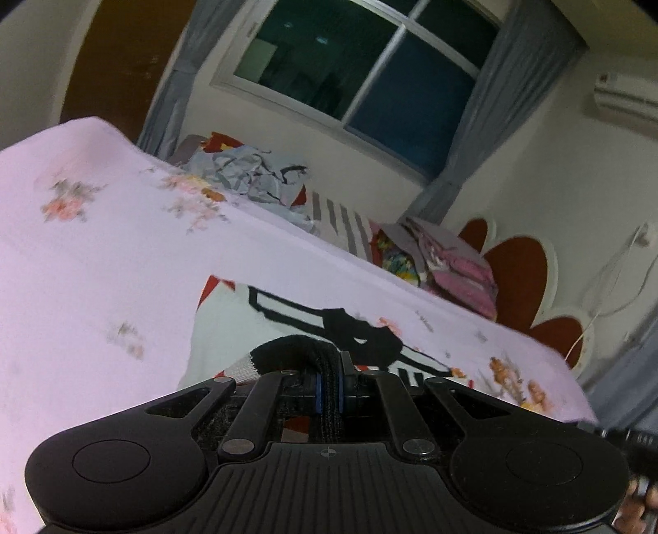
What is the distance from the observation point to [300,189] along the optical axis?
1.543 meters

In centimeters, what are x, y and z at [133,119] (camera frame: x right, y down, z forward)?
(-131.9, -111.0, 153.2)

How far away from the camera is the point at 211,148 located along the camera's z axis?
1.358 meters

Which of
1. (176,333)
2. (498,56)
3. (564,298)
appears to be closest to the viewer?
(176,333)

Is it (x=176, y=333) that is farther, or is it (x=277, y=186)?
(x=277, y=186)

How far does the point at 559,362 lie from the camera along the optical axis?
91.6cm

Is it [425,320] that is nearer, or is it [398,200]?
[425,320]

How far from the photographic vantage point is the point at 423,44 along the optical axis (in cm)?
150.7

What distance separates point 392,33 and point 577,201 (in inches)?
61.28

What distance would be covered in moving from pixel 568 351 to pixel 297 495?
4.966ft

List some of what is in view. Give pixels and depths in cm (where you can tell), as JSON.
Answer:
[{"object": "red headboard", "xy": [518, 279], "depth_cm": 151.4}, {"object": "pink floral bedsheet", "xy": [91, 263], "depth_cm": 30.0}, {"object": "window", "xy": [362, 70]}]

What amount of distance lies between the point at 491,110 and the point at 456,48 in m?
0.506

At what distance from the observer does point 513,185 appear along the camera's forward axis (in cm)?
189.3

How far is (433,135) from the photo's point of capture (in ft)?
6.181

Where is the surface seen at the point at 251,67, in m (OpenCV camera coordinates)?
(-0.499, -1.391, 1.557)

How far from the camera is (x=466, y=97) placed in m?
1.713

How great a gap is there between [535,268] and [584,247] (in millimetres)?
325

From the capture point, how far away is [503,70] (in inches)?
56.98
